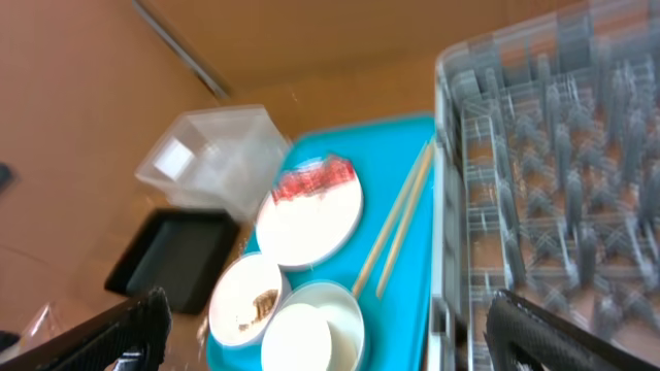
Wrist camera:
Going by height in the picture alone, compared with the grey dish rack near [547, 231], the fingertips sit lower.
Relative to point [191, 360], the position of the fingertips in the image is higher.
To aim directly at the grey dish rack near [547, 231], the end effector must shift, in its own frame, down.
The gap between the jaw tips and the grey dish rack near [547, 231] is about 33 cm.
